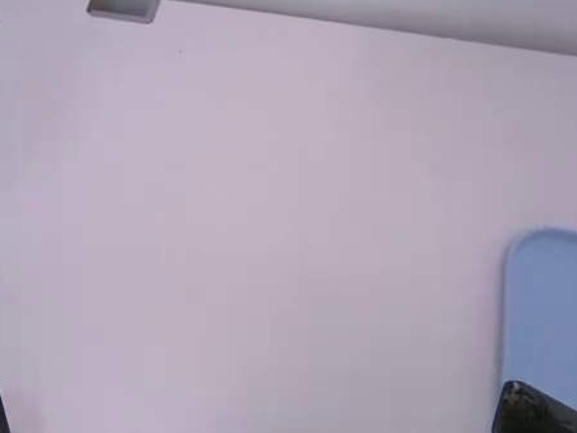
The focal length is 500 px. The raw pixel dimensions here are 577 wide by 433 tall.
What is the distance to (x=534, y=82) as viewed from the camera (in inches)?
17.53

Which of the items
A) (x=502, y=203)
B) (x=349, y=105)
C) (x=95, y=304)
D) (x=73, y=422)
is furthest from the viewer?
(x=349, y=105)

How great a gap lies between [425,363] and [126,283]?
219 mm

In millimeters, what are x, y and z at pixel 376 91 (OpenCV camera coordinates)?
(74, -105, 434)

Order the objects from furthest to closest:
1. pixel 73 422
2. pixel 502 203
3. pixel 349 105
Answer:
pixel 349 105
pixel 502 203
pixel 73 422

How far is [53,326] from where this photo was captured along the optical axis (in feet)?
1.127

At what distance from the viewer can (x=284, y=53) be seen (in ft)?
1.464

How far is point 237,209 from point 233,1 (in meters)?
0.226

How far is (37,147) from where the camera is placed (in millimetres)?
398

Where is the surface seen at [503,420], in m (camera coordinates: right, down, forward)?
(0.040, 0.038, 0.094)

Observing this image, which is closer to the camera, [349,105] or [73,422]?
[73,422]

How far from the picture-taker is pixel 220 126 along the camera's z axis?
41.4 cm

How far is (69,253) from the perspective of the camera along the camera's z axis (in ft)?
1.197

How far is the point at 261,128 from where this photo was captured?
0.415 meters

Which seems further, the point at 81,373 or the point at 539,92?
the point at 539,92

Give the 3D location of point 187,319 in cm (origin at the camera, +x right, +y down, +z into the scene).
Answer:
(-7.2, 7.3, 35.1)

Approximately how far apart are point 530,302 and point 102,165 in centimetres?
33.6

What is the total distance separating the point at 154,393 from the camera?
33.0 centimetres

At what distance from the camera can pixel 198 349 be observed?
1.128ft

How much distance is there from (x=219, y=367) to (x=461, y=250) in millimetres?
196

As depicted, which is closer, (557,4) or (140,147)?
(140,147)

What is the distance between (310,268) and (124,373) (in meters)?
0.150

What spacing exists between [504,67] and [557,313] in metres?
0.215
